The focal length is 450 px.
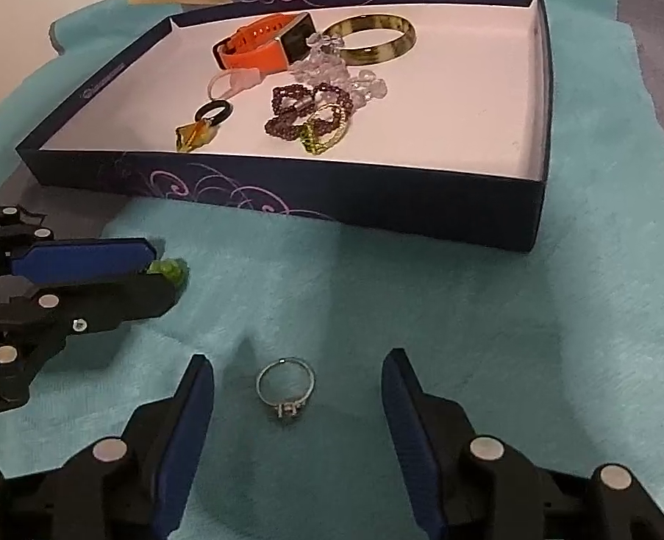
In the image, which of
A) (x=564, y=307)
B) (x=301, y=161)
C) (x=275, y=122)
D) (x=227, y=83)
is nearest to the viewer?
(x=564, y=307)

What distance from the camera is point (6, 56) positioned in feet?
2.057

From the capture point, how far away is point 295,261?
0.167m

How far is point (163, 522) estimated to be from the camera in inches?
2.60

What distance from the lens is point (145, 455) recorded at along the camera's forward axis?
0.251ft

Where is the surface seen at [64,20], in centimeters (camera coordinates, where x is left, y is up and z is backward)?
(37.0, 35.1, -47.8)

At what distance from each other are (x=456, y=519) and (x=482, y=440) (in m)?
0.018

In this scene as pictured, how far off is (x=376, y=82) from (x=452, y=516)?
20.4 cm

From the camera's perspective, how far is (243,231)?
18.3cm

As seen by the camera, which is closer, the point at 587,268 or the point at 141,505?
the point at 141,505

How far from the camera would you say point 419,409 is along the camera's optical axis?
0.093 metres

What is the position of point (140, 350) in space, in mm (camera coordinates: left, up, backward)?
(71, -31, -157)

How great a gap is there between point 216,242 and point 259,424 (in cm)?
8.3

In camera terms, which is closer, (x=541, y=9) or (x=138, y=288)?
(x=138, y=288)

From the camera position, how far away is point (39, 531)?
0.193 ft

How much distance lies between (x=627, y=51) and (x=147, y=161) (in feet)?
0.897

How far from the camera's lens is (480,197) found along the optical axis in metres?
0.134

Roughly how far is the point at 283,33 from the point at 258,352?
0.198 metres

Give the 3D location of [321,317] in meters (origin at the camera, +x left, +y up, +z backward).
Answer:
(0.003, -0.016, -0.150)

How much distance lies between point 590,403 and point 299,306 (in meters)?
0.100

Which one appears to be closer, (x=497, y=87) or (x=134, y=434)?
(x=134, y=434)

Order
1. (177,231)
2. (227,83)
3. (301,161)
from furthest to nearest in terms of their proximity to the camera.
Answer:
(227,83), (177,231), (301,161)

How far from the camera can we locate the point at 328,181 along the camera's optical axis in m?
0.156
